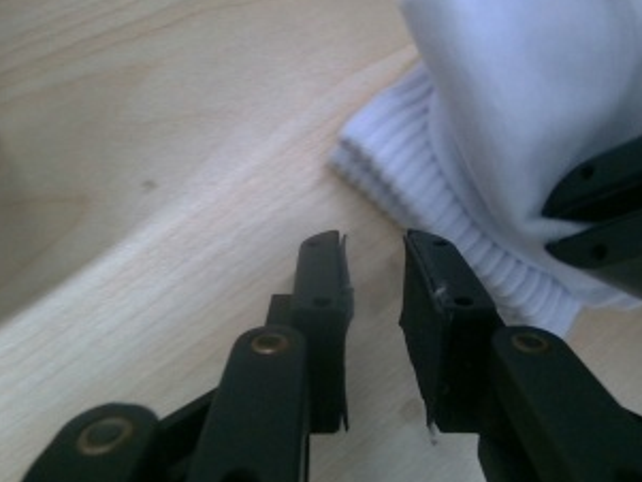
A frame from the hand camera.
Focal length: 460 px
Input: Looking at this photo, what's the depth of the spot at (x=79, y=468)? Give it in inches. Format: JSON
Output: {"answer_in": 1.7}
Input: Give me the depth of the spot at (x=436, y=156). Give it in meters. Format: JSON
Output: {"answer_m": 0.112}
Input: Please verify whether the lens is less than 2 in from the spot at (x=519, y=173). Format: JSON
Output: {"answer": false}
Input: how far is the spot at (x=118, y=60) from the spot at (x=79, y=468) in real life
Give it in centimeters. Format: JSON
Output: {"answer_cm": 10.1}
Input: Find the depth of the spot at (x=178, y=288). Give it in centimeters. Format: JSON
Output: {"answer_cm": 10.9}
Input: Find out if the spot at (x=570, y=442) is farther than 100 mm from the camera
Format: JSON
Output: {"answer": false}
